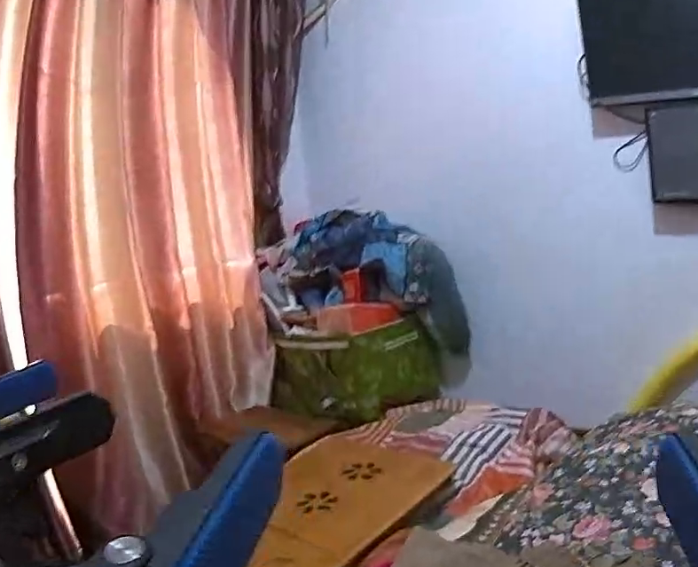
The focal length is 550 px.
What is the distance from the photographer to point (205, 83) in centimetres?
202.8

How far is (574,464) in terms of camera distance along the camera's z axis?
850mm

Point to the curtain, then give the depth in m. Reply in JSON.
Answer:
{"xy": [37, 198], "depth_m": 1.541}

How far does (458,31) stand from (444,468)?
1541 millimetres

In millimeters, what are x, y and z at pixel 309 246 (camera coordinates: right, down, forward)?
(-149, -140, 2073)

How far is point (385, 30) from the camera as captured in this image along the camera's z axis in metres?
2.071

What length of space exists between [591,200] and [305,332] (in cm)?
105.8

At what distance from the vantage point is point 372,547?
823 millimetres

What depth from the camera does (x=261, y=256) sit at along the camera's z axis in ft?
7.125

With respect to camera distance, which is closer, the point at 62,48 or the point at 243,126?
the point at 62,48

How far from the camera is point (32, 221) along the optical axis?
1539 mm

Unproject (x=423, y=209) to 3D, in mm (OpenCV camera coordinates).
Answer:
(278, -279, 2053)

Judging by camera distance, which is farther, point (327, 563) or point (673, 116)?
point (673, 116)

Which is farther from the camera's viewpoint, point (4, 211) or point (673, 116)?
point (4, 211)

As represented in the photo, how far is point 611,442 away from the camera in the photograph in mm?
851

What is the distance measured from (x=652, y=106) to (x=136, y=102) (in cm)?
171.9

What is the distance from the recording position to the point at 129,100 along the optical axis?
1806mm

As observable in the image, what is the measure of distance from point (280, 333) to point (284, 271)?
253 millimetres
